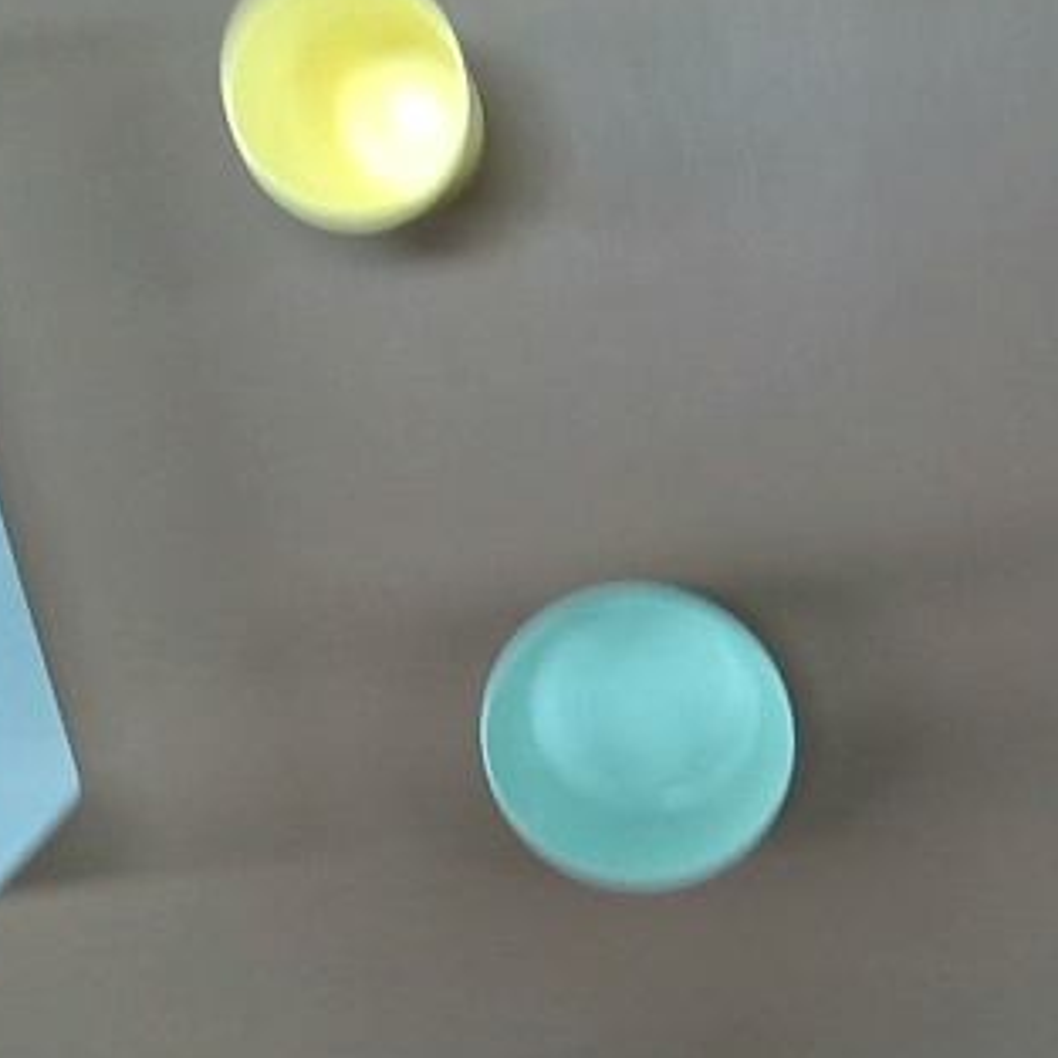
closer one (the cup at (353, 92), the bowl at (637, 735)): cup
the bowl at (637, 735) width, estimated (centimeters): 12.7
